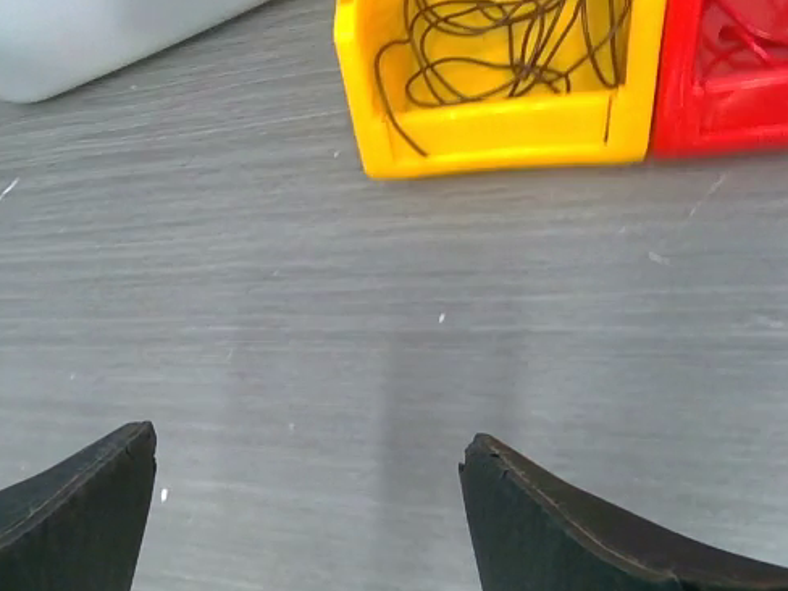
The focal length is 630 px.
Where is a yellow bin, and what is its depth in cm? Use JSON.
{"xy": [470, 76], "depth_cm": 30.7}
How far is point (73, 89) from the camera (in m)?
0.41
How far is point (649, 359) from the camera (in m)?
0.26
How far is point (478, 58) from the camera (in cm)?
30.7
